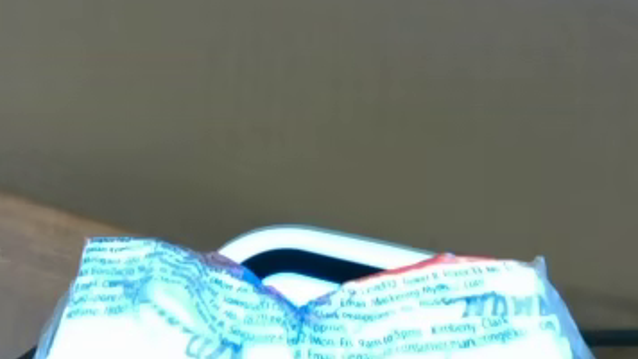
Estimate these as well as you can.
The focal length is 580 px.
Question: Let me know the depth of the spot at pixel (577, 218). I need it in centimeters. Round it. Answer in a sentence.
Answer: Measured from the camera, the spot at pixel (577, 218) is 21 centimeters away.

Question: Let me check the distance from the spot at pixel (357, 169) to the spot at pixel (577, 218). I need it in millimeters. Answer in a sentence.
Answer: Measured point to point, the spot at pixel (357, 169) and the spot at pixel (577, 218) are 81 millimeters apart.

